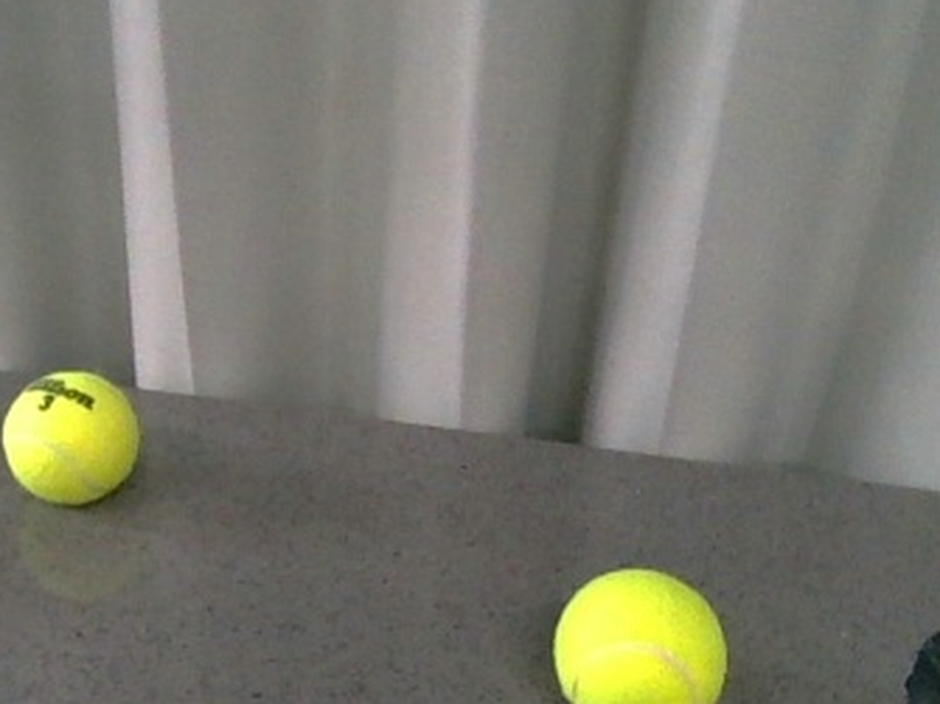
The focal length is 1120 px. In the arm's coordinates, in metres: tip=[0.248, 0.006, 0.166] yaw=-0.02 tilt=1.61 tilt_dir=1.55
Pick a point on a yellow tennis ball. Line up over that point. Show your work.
Yellow tennis ball: pixel (641, 643)
Going straight down, the gripper lands: below the picture
Offset right in the picture ~ 0.110 m
Offset up in the picture ~ 0.260 m
Picture right, in the arm's axes = (cos(yaw), sin(yaw)) = (cos(-0.02), sin(-0.02)) = (1.000, -0.020)
Picture up, in the arm's axes = (-sin(yaw), cos(yaw)) = (0.020, 1.000)
Move = offset right * picture right + offset up * picture up = 0.110 * (1.000, -0.020) + 0.260 * (0.020, 1.000) = (0.115, 0.258) m
New position = tip + move = (0.248, 0.006) + (0.115, 0.258) = (0.363, 0.264) m
Length of the move = sqrt(0.115**2 + 0.258**2) = 0.282 m
Already lined up (within 0.02 m)? 0.282 >= 0.02, so no
